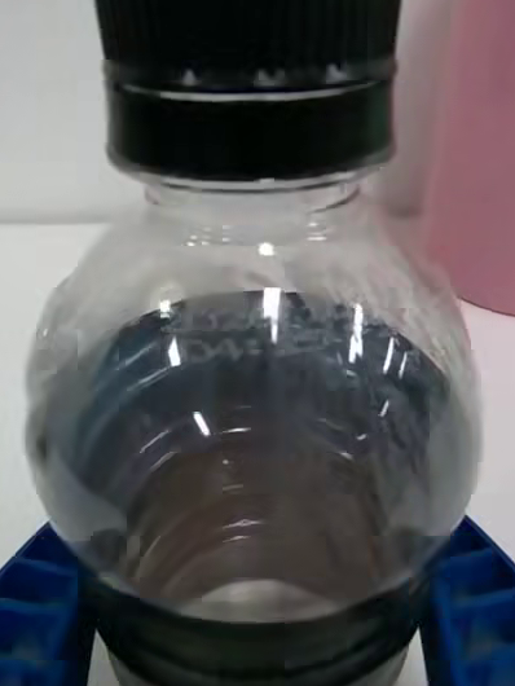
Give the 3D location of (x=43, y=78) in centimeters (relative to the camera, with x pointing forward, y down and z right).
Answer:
(36.8, -19.5, -15.7)

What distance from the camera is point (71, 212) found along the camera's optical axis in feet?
1.403

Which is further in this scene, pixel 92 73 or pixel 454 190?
pixel 92 73

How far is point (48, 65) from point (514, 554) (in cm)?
41.2

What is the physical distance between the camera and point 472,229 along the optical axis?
30.5cm

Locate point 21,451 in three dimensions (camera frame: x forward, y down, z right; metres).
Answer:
(0.228, 0.048, -0.105)

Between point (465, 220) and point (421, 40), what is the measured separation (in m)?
0.151

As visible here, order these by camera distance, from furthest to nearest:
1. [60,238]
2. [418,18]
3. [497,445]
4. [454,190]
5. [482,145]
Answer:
1. [60,238]
2. [418,18]
3. [454,190]
4. [482,145]
5. [497,445]

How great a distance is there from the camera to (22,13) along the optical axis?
344mm

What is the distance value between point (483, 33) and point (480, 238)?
0.110 meters

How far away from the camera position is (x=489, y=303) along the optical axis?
1.043ft

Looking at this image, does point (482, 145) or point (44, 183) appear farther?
point (44, 183)

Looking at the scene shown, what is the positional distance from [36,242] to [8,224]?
5.0 centimetres

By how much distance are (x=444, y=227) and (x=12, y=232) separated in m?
0.338

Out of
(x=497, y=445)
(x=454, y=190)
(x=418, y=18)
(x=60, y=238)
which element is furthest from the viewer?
(x=60, y=238)

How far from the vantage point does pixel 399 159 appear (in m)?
0.409

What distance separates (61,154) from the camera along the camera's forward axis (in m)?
0.400

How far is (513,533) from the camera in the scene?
0.191 metres

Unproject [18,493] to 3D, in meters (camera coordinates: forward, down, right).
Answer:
(0.209, 0.062, -0.098)

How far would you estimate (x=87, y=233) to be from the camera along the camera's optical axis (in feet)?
1.362

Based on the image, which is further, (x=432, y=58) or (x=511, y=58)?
(x=432, y=58)

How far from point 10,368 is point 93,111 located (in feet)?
0.708

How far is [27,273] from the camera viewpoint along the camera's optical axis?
0.365 metres
